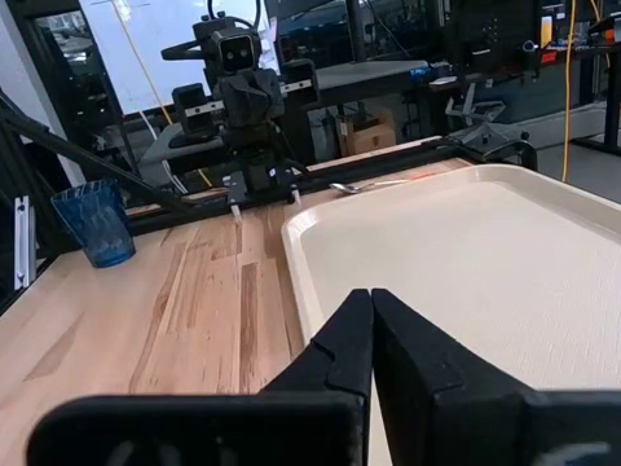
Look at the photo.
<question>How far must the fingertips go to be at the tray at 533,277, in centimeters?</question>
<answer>34.1 cm</answer>
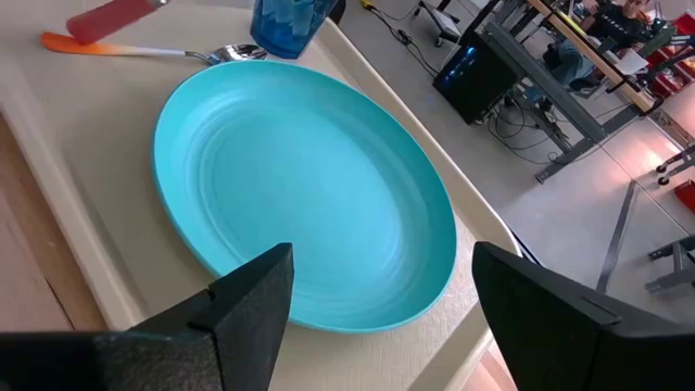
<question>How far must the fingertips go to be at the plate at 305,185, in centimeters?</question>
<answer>19.3 cm</answer>
